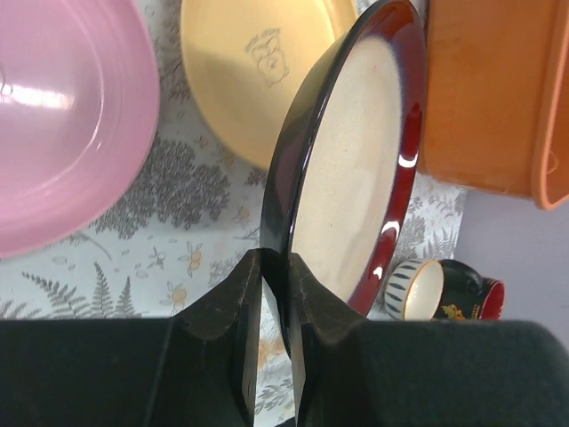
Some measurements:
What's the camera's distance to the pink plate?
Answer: 221 millimeters.
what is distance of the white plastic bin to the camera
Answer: I can't answer that: there isn't a white plastic bin in the photo.
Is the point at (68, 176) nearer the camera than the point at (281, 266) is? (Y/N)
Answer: N
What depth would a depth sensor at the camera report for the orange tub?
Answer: 403 millimeters, roughly.
